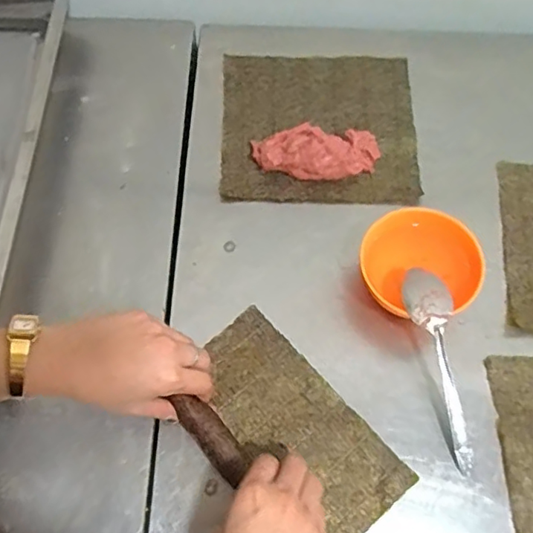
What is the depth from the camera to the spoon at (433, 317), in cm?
47.1
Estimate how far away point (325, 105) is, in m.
0.56
